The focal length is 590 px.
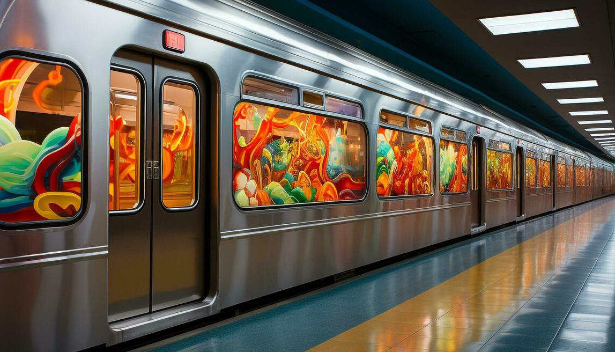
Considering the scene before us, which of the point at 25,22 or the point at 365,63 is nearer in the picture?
the point at 25,22

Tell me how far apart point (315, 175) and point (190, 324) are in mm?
2098

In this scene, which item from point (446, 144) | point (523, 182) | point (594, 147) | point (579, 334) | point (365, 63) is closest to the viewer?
point (579, 334)

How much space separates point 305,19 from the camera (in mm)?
9437

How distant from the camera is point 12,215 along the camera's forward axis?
3.51 meters

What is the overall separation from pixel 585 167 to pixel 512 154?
19.0 metres

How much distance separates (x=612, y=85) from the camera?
1351cm

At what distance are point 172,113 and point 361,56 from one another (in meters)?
3.19

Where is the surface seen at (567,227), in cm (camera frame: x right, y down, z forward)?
(659, 131, 1434)

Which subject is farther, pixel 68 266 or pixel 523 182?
pixel 523 182

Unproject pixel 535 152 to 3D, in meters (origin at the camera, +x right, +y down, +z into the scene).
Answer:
(7.22, -0.74, 18.04)

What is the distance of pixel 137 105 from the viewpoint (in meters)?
4.43

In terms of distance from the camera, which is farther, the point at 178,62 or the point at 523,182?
the point at 523,182

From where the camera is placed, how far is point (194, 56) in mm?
4743

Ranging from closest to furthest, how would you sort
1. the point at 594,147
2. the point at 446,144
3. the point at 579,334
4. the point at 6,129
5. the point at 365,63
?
the point at 6,129
the point at 579,334
the point at 365,63
the point at 446,144
the point at 594,147

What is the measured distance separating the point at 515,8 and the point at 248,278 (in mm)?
5282

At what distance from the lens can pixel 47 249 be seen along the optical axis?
3.65 meters

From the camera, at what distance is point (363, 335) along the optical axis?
4605 mm

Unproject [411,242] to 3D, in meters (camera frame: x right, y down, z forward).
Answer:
(1.60, 1.02, 8.89)

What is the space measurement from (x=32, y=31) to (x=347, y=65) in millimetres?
3886

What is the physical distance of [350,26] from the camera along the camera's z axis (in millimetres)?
9731

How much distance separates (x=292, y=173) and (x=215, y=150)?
3.82ft

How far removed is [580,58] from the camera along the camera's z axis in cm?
1092
